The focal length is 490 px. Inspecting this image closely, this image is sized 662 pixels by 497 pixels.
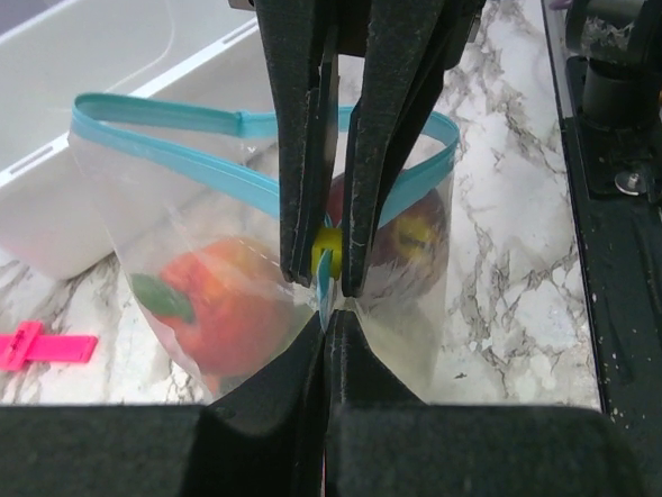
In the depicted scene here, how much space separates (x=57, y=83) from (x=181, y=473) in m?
0.748

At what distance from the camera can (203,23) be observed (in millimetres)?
699

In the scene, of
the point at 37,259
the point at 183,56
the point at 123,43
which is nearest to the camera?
the point at 37,259

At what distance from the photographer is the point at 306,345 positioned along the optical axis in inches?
4.39

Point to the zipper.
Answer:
(178, 154)

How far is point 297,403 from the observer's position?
3.13 inches

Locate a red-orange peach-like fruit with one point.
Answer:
(227,312)

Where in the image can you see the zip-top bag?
(155, 226)

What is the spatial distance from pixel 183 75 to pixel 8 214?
0.628ft

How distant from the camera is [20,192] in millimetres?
419

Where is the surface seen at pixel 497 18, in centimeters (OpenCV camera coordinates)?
(20.9, -28.8, 60.5)

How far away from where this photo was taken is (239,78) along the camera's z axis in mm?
473

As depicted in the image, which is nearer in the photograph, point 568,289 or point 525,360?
point 525,360

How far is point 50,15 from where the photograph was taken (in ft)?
2.006

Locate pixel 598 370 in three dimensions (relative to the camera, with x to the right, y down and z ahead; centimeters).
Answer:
(18.6, 8.5, 32.5)

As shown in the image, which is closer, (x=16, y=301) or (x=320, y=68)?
(x=320, y=68)

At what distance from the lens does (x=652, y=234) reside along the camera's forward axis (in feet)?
1.217

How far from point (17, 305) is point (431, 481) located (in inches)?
23.90

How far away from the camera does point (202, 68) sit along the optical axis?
43.5 cm

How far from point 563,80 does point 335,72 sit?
48.3 cm
